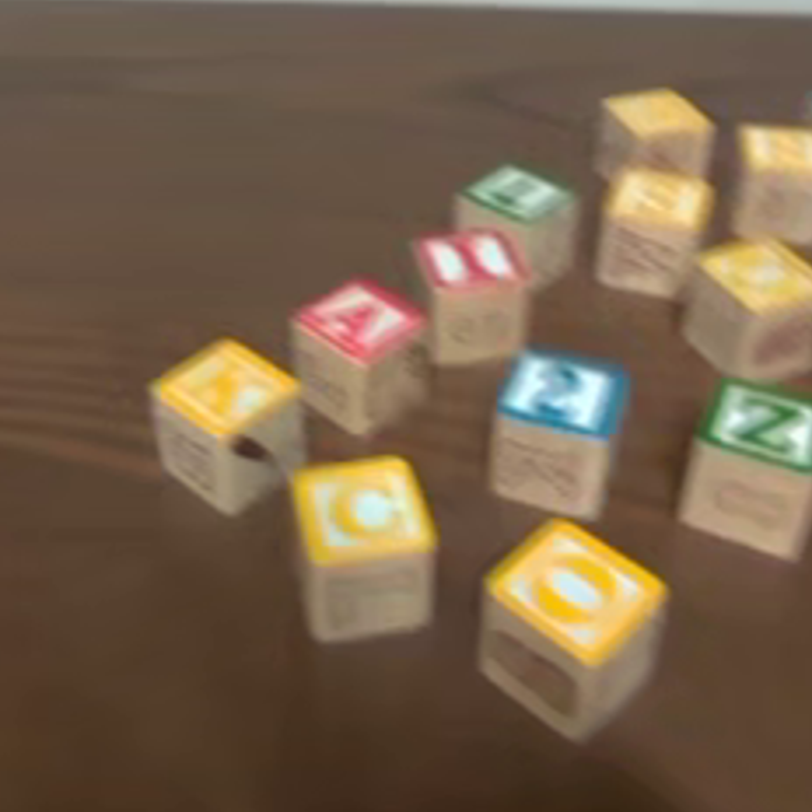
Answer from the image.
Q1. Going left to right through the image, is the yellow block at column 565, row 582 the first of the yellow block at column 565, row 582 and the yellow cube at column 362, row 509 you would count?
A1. no

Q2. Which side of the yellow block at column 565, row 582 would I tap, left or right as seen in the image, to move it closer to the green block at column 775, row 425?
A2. left

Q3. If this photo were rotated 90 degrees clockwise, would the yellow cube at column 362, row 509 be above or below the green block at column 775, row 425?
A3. above

